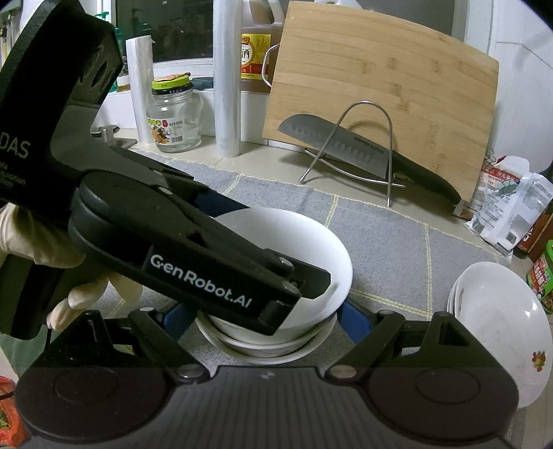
From where the picture was taken, the spot at pixel x=269, y=284 is about 0.072 metres away.
Depth-wise, the spot at pixel x=183, y=126 exceeds the spot at pixel x=377, y=135 by 0.100 metres.
Along the camera's viewing axis, the spot at pixel x=345, y=343 is 0.198 metres out.
